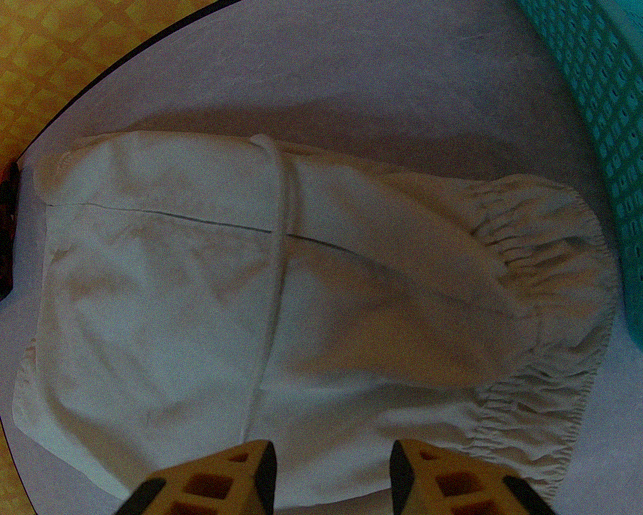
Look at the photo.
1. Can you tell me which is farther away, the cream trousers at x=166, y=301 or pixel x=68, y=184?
pixel x=68, y=184
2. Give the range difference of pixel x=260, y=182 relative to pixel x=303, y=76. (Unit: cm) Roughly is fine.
-3 cm
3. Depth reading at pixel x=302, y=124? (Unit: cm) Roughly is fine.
18 cm
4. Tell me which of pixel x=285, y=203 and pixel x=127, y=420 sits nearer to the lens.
pixel x=285, y=203
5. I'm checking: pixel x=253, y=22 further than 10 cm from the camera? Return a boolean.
true
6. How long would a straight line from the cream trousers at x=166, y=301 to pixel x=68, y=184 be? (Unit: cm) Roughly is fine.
16 cm
